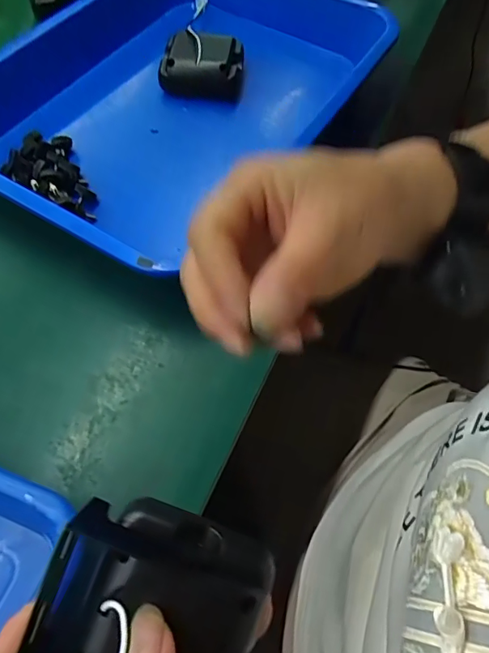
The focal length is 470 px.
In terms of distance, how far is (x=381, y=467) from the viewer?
1.274ft

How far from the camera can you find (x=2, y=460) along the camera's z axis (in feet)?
0.90

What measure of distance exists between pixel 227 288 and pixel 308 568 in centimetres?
27.0

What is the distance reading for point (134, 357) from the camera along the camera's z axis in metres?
0.31

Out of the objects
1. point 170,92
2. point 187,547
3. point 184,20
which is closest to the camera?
point 187,547

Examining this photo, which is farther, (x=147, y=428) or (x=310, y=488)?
(x=310, y=488)

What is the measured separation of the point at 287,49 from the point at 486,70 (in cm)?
56.6

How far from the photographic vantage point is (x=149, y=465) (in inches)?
10.94

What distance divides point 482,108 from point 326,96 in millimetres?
671

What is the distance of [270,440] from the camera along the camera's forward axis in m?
0.50

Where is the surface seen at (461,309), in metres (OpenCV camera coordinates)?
(0.111, -0.009, 0.244)

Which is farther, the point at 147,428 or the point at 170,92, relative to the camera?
the point at 170,92

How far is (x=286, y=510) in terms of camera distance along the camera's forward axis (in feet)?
1.62

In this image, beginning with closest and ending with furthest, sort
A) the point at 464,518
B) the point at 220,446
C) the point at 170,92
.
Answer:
the point at 464,518 → the point at 220,446 → the point at 170,92

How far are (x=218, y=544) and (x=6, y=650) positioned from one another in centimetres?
9.3

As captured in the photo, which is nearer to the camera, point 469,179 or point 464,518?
point 464,518

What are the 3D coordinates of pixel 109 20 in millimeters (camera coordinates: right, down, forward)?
(-146, -331, 514)

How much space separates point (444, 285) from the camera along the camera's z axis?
0.24 m

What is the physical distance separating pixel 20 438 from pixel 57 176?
202mm

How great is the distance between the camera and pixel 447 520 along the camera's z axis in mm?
208

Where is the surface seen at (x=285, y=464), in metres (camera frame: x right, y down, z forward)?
(0.043, 0.145, 0.498)

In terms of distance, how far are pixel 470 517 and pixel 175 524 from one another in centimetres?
12.2

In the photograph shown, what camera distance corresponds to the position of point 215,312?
0.20m
